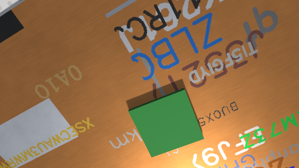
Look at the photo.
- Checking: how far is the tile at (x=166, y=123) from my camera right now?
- 0.21 meters
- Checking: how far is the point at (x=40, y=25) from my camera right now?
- 0.19 meters
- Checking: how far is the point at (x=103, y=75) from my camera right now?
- 0.20 meters
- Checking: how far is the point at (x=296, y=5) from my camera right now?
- 0.18 meters
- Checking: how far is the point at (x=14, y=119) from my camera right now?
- 0.22 meters
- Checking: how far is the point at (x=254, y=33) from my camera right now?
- 0.19 meters
